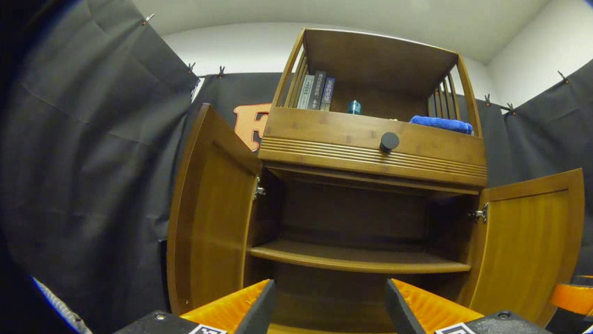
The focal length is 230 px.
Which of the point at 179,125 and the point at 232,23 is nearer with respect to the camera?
the point at 179,125

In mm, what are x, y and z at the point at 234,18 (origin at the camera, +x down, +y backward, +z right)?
(-1839, -1861, -768)

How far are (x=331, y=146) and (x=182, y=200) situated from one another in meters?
0.356

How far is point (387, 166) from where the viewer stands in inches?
18.09

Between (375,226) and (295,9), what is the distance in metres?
2.236

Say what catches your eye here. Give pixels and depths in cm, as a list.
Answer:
- round dark knob (389,142): 43.8 cm
- shoe cabinet (370,198): 80.0 cm
- folded blue cloth (443,123): 49.4 cm

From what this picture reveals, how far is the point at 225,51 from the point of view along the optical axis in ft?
5.801

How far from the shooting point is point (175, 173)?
3.519 ft

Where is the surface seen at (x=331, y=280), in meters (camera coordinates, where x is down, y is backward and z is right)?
(0.460, -0.693, 0.110)

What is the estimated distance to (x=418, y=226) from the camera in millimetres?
746

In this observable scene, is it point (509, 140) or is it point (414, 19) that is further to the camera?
point (414, 19)

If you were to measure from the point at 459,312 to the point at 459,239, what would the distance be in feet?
1.883

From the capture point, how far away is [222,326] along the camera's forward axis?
0.076 m

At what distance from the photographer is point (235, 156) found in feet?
1.164

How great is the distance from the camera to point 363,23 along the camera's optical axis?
1.679 m

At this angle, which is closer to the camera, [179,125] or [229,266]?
[229,266]

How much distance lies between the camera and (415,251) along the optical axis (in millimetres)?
680

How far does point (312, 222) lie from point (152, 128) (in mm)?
925
